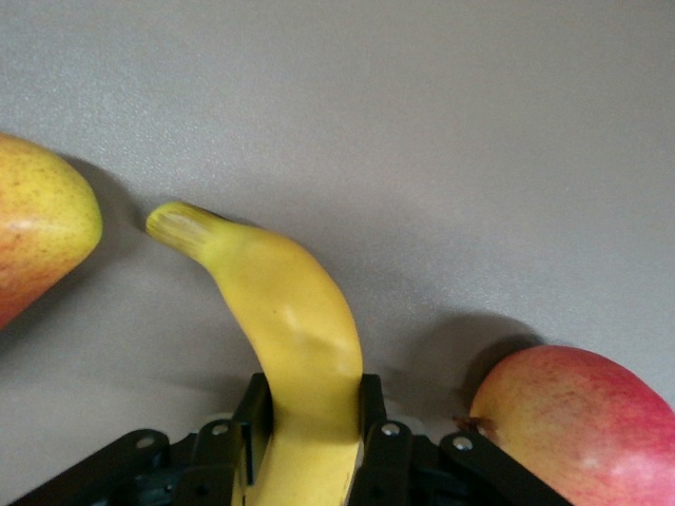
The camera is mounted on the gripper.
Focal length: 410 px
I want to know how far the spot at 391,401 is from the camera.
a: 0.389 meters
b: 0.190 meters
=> b
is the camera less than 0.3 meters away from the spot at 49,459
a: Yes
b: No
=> a
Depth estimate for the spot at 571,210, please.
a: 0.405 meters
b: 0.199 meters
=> b
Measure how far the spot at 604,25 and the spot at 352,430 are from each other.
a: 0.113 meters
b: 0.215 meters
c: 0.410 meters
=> b
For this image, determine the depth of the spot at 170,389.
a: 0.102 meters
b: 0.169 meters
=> b
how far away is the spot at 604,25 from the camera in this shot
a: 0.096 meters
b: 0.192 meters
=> b
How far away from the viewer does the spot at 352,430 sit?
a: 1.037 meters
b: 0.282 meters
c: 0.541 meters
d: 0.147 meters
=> d
